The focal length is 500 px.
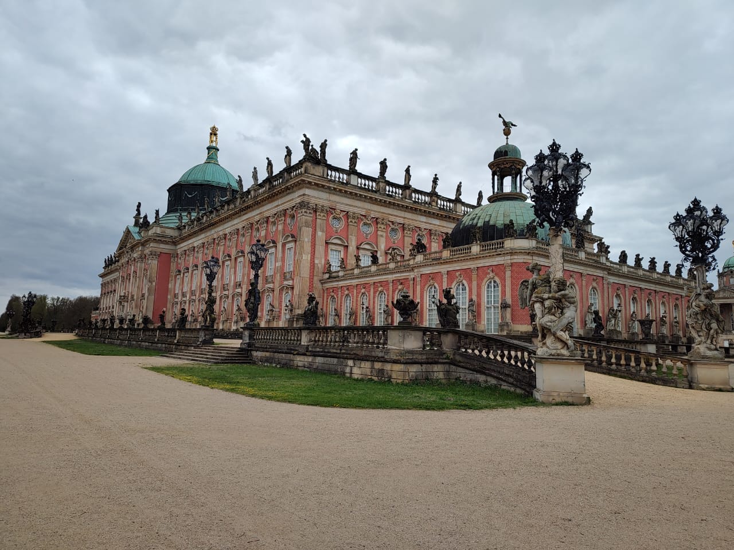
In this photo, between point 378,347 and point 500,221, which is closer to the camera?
point 378,347

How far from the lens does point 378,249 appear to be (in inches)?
1638

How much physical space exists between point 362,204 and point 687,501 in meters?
37.3

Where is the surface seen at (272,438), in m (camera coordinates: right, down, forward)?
(-1.29, 2.23, 6.76)

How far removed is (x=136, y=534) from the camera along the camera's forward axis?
3.58 m

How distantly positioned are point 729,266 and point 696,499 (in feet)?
285

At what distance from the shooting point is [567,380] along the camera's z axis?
1062cm

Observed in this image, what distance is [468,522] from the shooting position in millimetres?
3938

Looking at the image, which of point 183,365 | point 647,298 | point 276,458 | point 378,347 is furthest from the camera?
point 647,298

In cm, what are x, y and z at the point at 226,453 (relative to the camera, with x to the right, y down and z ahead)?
(-167, 212, 589)

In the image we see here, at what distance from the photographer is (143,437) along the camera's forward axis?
21.6 ft

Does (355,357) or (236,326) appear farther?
(236,326)

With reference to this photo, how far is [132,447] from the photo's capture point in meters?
6.09

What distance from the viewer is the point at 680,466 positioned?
5660 mm

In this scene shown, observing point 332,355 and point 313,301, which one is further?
point 313,301

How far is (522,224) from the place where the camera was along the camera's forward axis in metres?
31.2

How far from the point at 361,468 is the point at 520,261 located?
23565mm

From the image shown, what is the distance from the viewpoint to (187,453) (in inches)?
230

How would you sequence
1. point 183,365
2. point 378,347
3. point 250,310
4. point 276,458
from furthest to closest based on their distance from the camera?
point 250,310 > point 183,365 > point 378,347 > point 276,458

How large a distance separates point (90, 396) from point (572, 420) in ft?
30.8

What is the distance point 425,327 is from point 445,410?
15.3ft

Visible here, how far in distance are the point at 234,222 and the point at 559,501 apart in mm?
46258

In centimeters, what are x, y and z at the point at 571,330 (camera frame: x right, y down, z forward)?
(466, 128, 1130)
